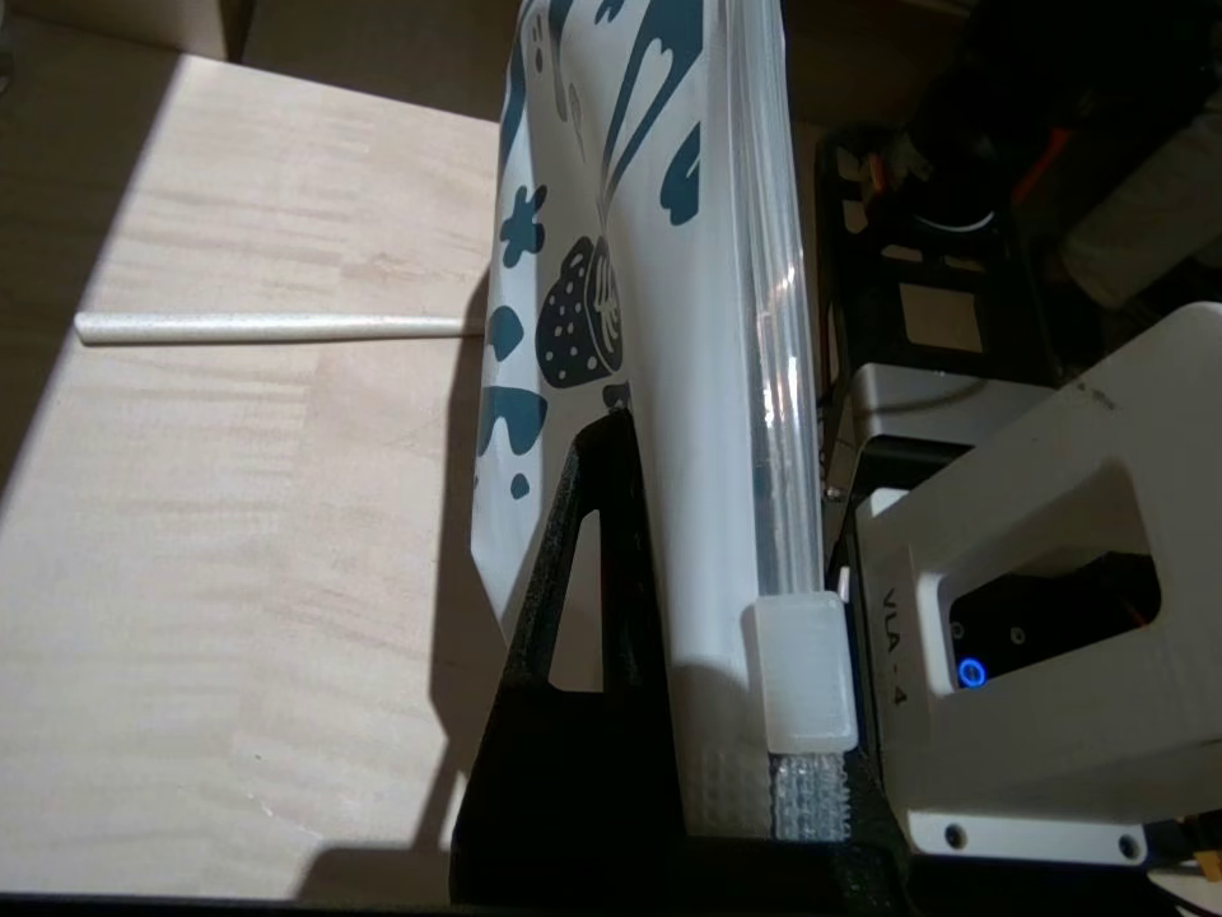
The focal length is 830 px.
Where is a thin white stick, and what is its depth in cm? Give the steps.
Pixel: (130, 329)
Edge pixels: (75, 329), (466, 329)
Size in pixels = 466 − 75 = 391 px
Actual size ≈ 12.6 cm
Distance from the camera = focal length × actual size / size in pixels = 830 × 12.6 / 391 = 26.7 cm
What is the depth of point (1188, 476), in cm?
26.9
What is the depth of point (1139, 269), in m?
1.316
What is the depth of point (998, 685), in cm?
35.4
